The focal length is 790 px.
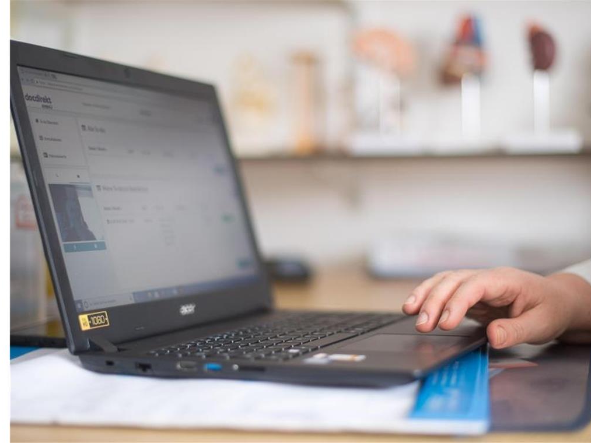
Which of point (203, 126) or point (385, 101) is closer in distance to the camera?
point (203, 126)

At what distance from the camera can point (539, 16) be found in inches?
79.6

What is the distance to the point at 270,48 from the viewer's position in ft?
7.14

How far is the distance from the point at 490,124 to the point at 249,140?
0.63m

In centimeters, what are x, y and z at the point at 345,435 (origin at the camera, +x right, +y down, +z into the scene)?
(3, 14, 50)

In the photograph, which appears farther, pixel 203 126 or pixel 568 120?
pixel 568 120

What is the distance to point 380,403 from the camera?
1.77ft

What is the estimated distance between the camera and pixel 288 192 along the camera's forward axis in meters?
2.19

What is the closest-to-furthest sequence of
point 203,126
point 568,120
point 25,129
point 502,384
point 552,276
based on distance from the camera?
point 502,384, point 25,129, point 552,276, point 203,126, point 568,120

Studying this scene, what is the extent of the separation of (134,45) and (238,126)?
1.39 feet

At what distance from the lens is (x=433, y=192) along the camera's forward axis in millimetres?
2089

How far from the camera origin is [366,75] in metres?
2.10

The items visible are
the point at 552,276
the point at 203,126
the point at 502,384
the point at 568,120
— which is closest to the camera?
the point at 502,384

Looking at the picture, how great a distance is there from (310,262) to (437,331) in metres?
1.38

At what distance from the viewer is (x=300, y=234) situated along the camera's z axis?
2186 mm

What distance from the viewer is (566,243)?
2030 mm

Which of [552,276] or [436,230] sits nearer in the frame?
[552,276]

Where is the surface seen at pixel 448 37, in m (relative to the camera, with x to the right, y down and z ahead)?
(0.40, -0.48, 2.06)

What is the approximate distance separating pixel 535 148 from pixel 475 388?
1331mm

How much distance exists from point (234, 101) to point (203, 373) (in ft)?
5.13

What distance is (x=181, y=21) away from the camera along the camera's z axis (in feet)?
7.24

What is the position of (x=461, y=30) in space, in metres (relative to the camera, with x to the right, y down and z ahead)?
(0.41, -0.47, 1.92)

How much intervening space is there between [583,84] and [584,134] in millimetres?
132
